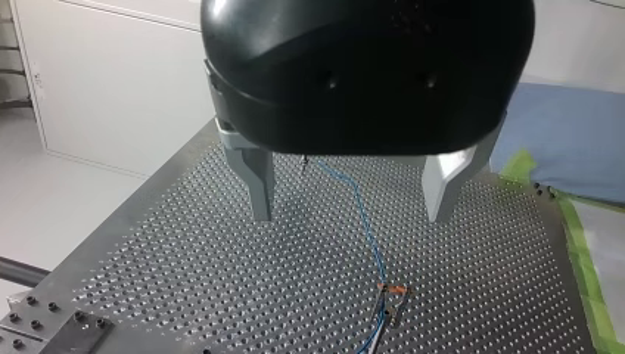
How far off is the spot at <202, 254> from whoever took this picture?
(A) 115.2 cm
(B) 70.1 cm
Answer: (B)
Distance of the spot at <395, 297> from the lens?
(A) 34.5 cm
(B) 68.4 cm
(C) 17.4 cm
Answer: (B)
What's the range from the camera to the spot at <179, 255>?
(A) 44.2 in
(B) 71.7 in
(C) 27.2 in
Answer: (C)
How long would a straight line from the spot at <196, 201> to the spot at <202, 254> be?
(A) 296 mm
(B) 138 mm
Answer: (B)
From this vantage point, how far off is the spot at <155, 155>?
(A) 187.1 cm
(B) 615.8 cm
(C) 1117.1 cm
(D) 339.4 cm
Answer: (A)
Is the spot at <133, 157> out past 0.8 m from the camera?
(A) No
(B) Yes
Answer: (B)
